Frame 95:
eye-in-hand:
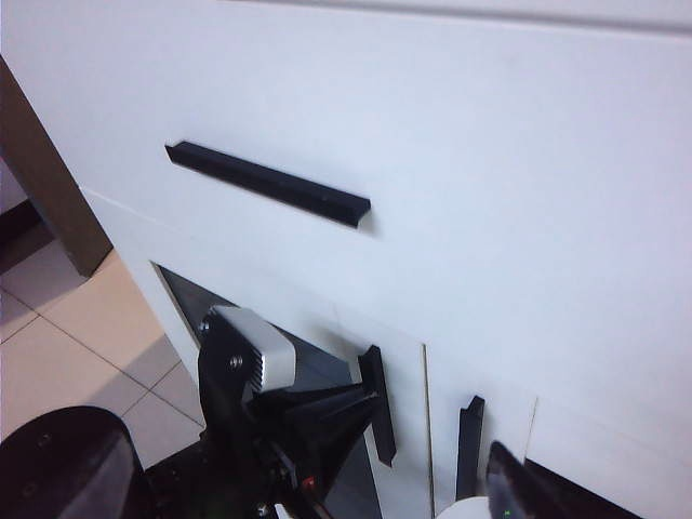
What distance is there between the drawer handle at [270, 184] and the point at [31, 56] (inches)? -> 9.3 inches
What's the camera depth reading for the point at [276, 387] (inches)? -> 10.2 inches
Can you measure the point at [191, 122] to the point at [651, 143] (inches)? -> 9.4 inches
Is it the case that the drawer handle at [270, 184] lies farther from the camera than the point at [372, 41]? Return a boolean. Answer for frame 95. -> true
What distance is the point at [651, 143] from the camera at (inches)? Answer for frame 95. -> 6.1 inches
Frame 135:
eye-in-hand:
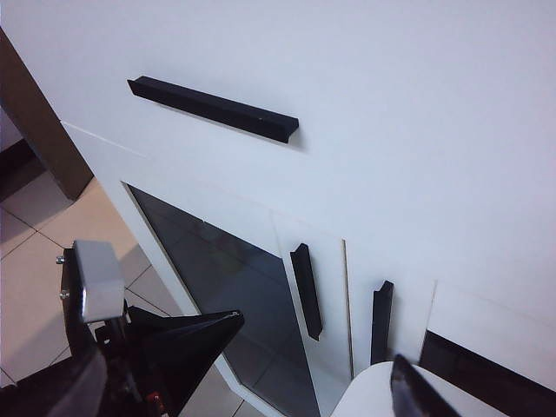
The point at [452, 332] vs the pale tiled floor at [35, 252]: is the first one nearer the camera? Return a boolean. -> true
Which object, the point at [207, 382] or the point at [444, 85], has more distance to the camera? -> the point at [207, 382]
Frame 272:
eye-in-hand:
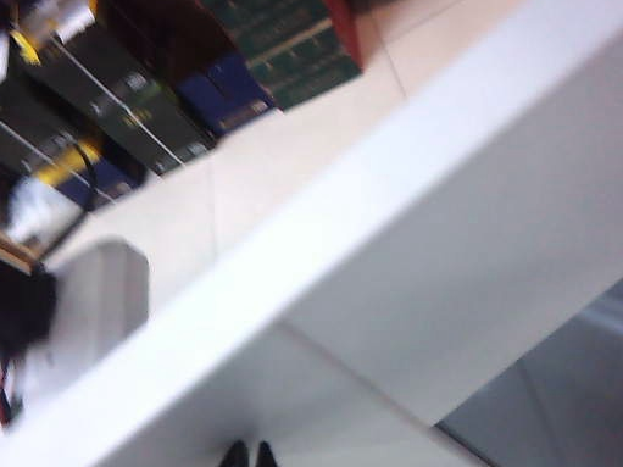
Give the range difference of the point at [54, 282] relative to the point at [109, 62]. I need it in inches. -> -38.0 inches
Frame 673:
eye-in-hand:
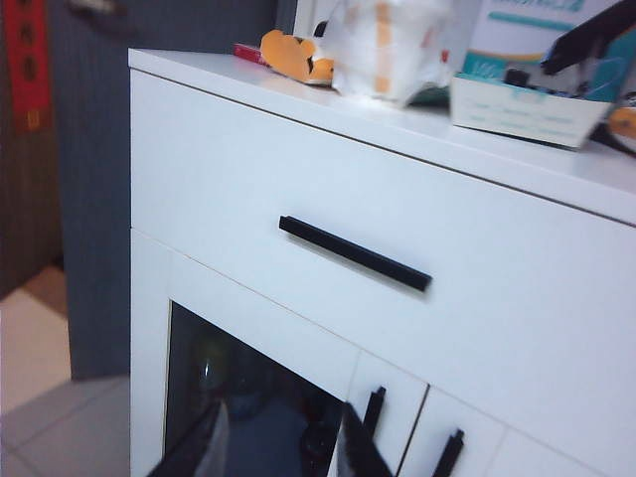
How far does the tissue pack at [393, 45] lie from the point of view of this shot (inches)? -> 15.9 inches
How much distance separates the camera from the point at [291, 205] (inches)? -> 16.6 inches
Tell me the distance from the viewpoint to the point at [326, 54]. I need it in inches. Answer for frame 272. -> 52.0 inches
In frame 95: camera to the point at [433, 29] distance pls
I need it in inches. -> 6.9 inches
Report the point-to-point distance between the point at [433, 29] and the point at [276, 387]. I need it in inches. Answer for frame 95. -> 7.3 inches
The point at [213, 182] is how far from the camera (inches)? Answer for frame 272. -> 55.6 inches
